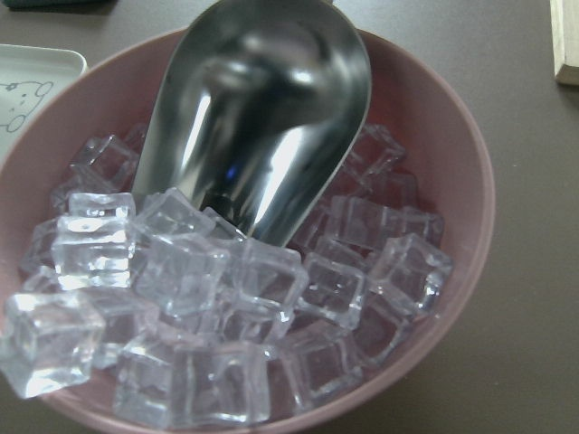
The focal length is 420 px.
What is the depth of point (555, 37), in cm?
32.4
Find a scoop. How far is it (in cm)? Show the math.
Pixel: (260, 112)
Endpoints: (164, 75), (352, 141)
Size in pixels = √((352 - 164)² + (141 - 75)²) = 199 px
Physical size ≈ 9.2 cm
Depth = focal length · physical size / size in pixels = 420 · 9.2 / 199 = 19.4 cm
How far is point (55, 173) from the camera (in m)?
0.227
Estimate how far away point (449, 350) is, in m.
0.222
